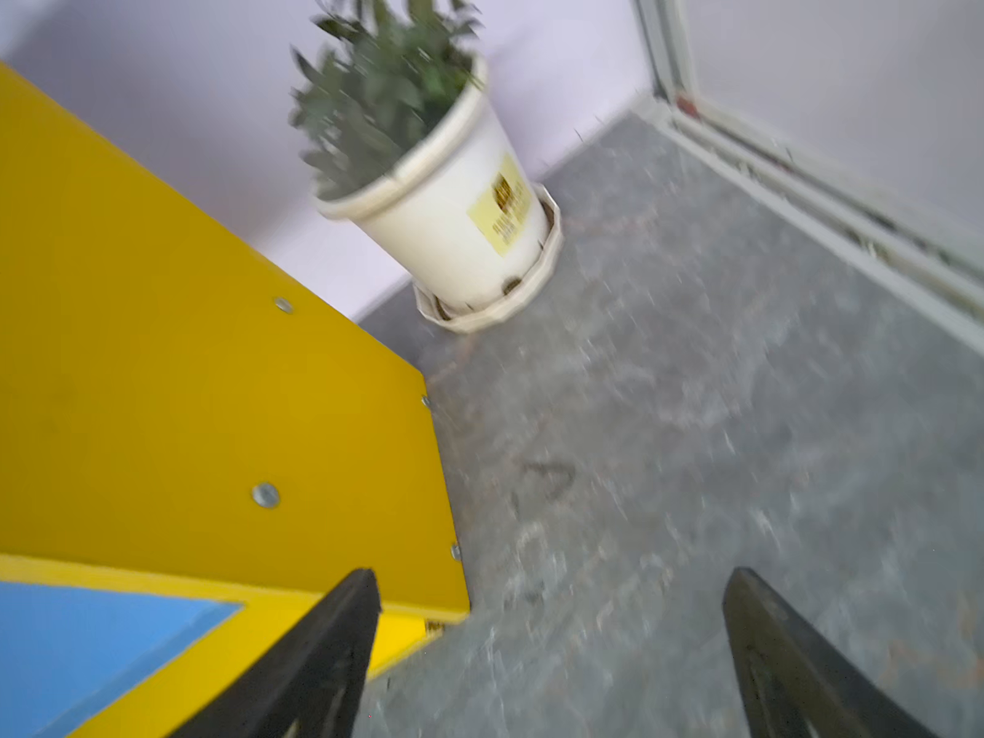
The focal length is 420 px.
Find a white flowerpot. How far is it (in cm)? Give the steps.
Position in the image: (451, 211)
Opposite edges: (413, 149), (524, 274)
Span in pixels = sqrt((524 - 413)^2 + (274 - 149)^2) = 167 px
Actual span ≈ 13.4 cm
Distance from the camera = focal length * actual span / span in pixels = 420 * 13.4 / 167 = 33.7 cm
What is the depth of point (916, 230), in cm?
26.6
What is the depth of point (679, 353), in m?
0.275
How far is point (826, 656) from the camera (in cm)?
6.3
